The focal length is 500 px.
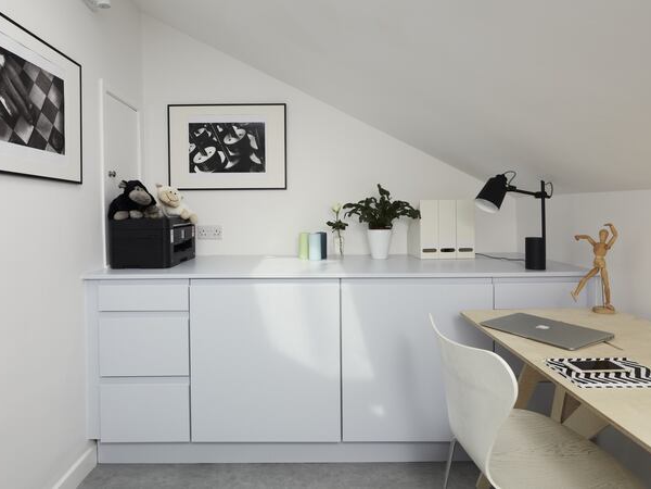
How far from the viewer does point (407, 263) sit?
8.61ft

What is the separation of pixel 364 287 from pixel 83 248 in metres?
1.27

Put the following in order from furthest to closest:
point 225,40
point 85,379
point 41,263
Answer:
point 225,40 > point 85,379 > point 41,263

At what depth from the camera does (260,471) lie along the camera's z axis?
2.25 m

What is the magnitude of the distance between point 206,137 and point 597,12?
87.4 inches

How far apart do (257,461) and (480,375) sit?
140 cm

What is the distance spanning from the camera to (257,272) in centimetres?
227

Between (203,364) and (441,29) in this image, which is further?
(203,364)

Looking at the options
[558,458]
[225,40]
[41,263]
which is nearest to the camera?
[558,458]

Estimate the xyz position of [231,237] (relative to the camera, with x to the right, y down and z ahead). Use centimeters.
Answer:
(-58, -4, 302)

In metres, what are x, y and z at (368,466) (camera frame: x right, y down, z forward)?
(0.19, 1.02, 2.31)

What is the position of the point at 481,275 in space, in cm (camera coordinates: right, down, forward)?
(69, 14, 226)

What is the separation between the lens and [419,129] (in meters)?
2.69

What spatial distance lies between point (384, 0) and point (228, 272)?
4.15ft

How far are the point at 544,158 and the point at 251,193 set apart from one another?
1614mm

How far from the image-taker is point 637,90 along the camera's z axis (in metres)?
1.42

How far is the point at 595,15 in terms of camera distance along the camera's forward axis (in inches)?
48.2

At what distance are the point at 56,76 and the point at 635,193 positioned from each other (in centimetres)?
237

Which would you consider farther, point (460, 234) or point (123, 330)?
point (460, 234)

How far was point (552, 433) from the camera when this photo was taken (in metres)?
1.56

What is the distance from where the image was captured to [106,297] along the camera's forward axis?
2179 millimetres

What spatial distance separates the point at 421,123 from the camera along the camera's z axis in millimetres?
2578

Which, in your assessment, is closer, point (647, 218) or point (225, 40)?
point (647, 218)
